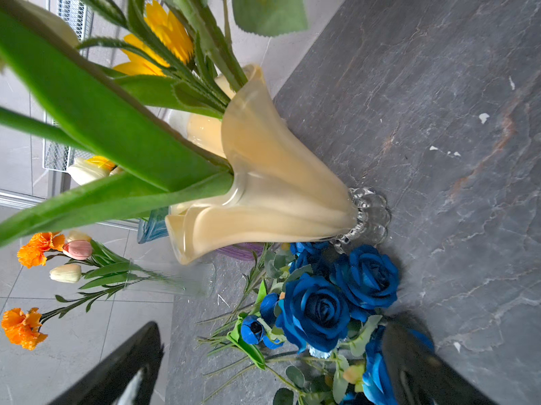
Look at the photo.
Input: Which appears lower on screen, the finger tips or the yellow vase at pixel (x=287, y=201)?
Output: In the photo, the finger tips appear lower than the yellow vase at pixel (x=287, y=201).
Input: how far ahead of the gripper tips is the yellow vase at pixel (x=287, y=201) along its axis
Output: 9.3 cm more.
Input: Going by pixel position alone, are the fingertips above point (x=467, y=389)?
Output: Yes.
